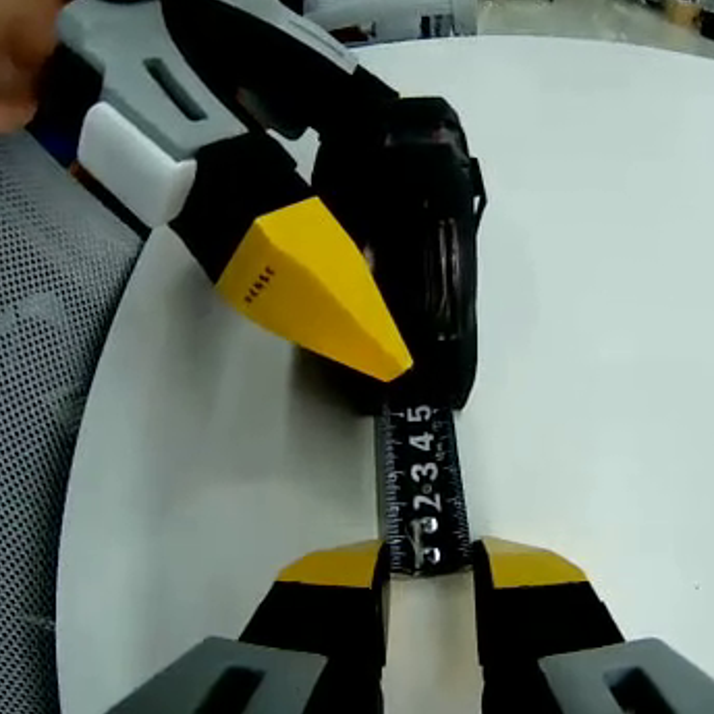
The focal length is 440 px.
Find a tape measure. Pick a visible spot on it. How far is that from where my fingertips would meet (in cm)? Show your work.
Where the fingertips would meet: at (430, 537), depth ≈ 12.5 cm
Tape measure: at (424, 509), depth ≈ 11.4 cm
Forward = object depth − fingertip depth = 11.4 − 12.5 = -1.1 cm
Right of the fingertips ≈ -0.2 cm
Down from the fingertips ≈ -1.4 cm
Distance = √(forward² + right² + down²) = √((-1.1)² + (-0.2)² + (-1.4)²) = 1.8 cm
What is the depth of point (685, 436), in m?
0.138
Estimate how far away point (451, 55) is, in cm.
35.8
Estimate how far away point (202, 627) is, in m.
0.111
